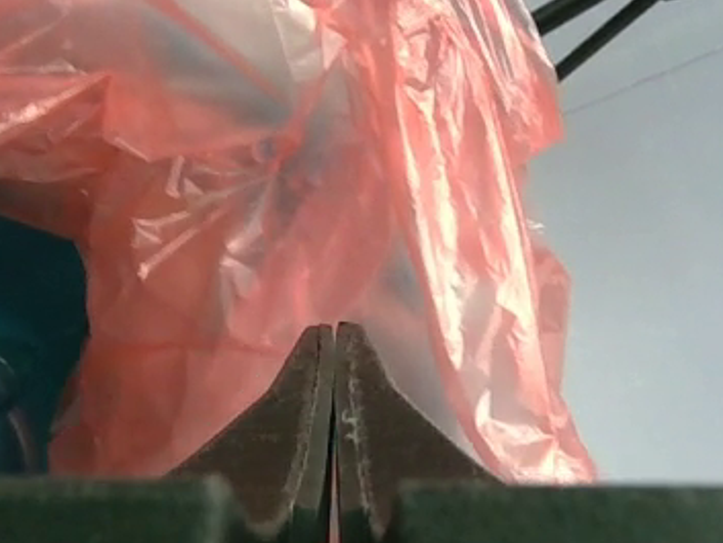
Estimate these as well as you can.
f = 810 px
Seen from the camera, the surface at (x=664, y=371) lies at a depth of 27.5 in.
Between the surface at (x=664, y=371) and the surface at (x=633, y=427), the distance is 2.3 in.
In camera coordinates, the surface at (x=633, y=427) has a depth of 28.2 in.
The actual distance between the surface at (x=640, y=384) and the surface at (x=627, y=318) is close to 2.3 in.
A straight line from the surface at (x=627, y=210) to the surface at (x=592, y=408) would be 7.2 in long.
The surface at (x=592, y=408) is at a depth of 29.2 in.
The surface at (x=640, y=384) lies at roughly 28.1 in from the camera.
